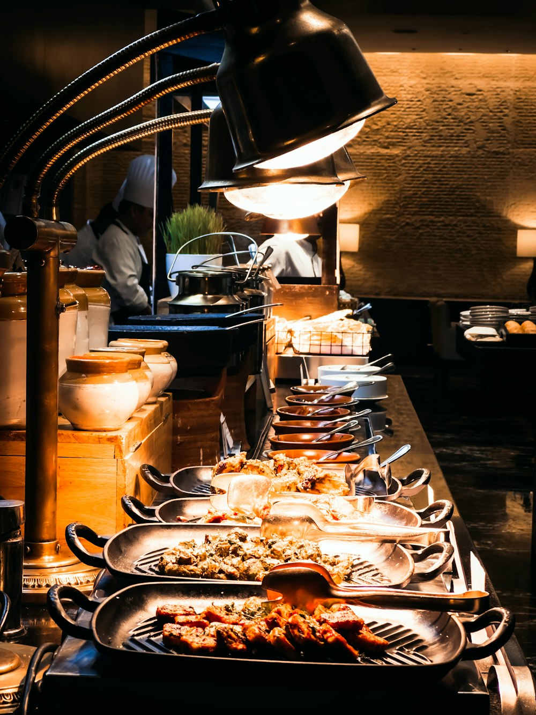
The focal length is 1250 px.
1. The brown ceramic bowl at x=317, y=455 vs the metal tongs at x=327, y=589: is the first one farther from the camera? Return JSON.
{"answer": true}
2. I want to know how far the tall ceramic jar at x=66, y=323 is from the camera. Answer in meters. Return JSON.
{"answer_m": 1.86}
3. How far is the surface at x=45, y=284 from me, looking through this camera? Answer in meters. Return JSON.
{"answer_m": 1.60}
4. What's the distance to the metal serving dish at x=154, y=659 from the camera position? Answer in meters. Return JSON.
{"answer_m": 1.22}
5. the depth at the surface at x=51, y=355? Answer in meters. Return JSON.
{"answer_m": 1.61}
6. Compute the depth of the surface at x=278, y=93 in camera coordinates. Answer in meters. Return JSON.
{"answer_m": 1.26}
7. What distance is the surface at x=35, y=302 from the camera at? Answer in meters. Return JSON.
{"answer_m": 1.59}
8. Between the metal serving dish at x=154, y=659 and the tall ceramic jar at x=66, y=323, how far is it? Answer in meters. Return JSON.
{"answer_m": 0.75}
